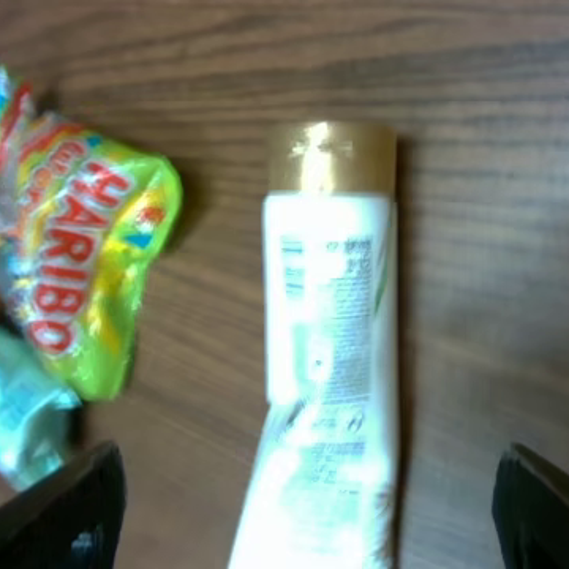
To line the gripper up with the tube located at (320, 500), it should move zero inches right and three inches down.
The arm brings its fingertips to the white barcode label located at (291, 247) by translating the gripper zero inches left, zero inches up and four inches forward.
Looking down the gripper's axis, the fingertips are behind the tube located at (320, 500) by three inches.
